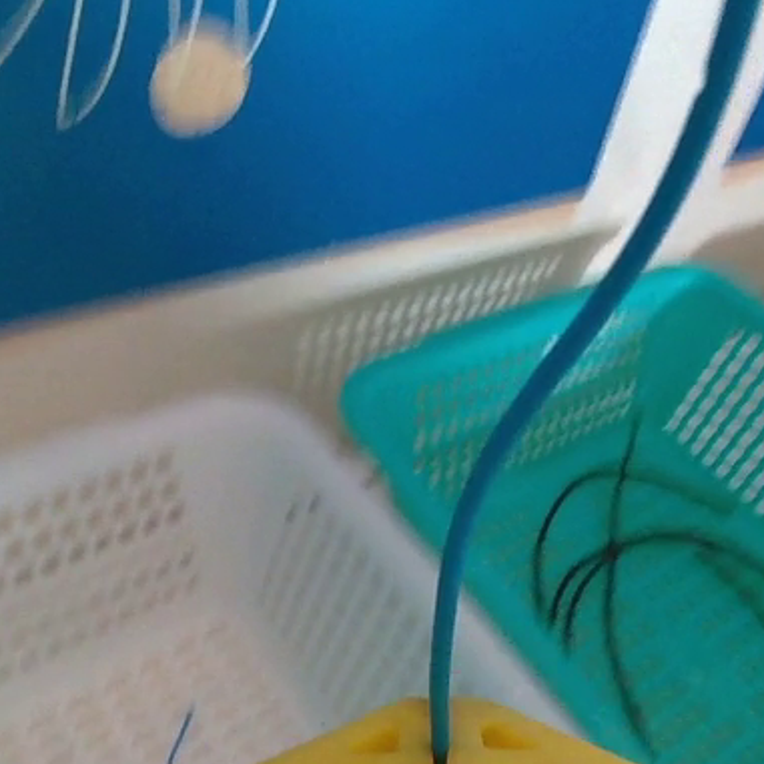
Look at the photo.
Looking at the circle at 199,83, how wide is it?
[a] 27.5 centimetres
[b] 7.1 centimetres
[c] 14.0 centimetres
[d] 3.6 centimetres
[d]

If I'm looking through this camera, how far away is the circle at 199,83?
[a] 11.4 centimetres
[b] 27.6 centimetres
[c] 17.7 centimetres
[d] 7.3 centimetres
[b]

